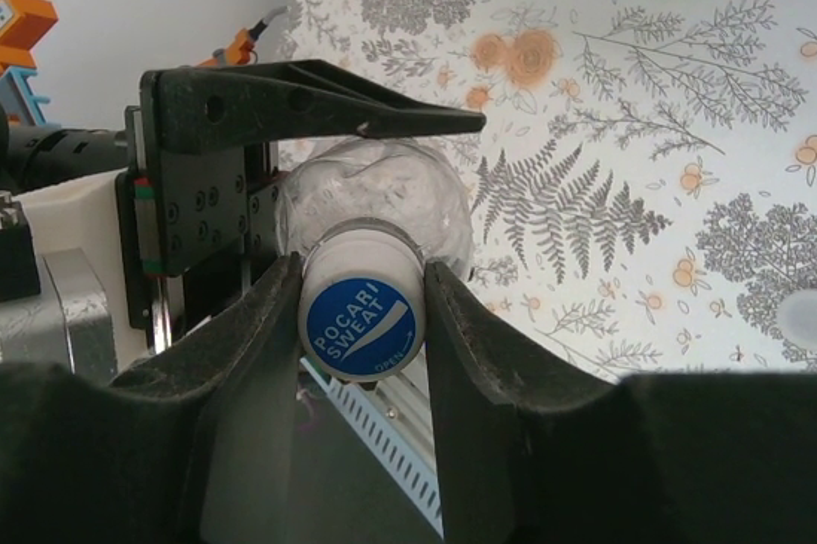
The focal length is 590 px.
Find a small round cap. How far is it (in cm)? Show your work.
Location: (810, 315)
Edge pixels: (811, 290), (811, 350)
Apparent size = 350 - 290 = 60 px
Actual size ~ 3.2 cm
Depth = focal length * actual size / apparent size = 590 * 3.2 / 60 = 31.5 cm
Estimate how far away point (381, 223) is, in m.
0.15
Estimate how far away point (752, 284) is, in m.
0.33
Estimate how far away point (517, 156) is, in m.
0.46
